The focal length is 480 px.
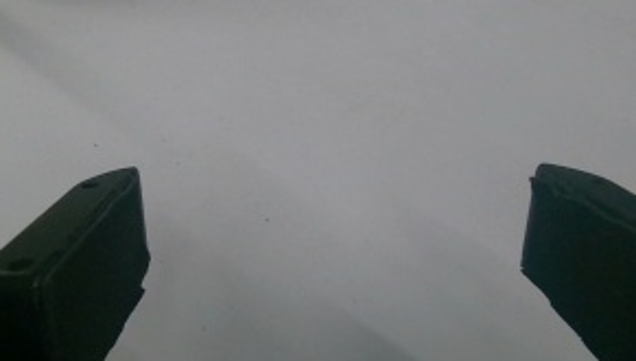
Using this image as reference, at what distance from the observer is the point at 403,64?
7.93 inches

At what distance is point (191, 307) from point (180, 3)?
13.0cm

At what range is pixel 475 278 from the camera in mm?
148

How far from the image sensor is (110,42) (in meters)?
0.171

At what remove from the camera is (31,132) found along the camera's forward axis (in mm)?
141

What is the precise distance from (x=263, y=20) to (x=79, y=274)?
15.5 cm

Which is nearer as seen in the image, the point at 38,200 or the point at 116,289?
the point at 116,289

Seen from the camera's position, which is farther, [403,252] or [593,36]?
[593,36]

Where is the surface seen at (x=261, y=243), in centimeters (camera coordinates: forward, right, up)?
(13.7, -1.7, -1.8)

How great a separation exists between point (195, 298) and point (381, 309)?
0.051 metres

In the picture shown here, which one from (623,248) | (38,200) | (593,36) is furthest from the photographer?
(593,36)

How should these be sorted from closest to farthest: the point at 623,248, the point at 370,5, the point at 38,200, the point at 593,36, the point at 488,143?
the point at 623,248 < the point at 38,200 < the point at 488,143 < the point at 370,5 < the point at 593,36

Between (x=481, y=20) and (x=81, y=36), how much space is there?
0.602 ft

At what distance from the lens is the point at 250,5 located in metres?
0.202

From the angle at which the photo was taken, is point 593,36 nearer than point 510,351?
No

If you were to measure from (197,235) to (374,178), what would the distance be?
62mm

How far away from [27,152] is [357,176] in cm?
10.3

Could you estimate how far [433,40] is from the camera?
21.7 cm

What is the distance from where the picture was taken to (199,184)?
0.144 meters

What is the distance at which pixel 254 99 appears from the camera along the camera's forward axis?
170mm

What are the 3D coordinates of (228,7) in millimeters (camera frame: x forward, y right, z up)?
(199, -39, 74)

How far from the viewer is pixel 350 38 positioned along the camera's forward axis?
0.204 meters

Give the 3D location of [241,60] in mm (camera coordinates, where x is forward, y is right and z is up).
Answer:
(181, -30, 47)
